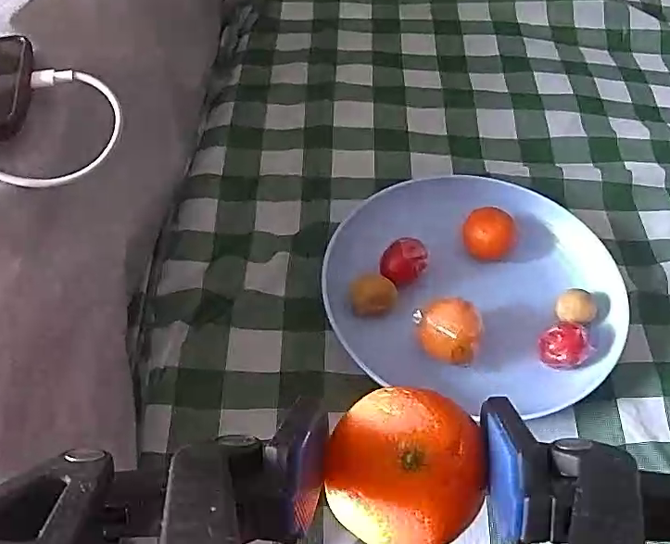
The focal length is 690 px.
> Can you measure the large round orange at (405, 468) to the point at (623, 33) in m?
0.654m
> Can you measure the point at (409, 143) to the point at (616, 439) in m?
0.286m
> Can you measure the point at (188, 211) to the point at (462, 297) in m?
0.203m
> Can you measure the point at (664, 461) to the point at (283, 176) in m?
0.335m
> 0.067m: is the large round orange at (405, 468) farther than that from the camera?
yes
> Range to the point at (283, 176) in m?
0.517m
